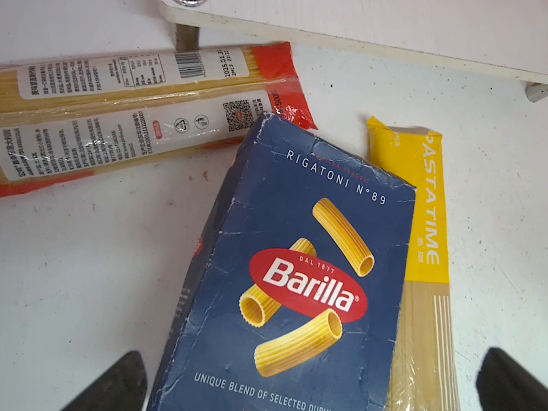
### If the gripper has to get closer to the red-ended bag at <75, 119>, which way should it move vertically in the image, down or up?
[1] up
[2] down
1

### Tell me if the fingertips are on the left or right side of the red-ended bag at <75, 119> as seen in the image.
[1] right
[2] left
1

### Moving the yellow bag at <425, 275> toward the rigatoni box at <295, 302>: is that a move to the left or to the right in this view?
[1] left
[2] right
1

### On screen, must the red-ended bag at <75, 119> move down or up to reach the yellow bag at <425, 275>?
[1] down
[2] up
1

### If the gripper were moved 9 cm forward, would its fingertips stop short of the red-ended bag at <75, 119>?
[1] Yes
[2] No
1

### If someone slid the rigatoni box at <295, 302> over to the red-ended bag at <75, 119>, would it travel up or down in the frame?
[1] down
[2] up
2

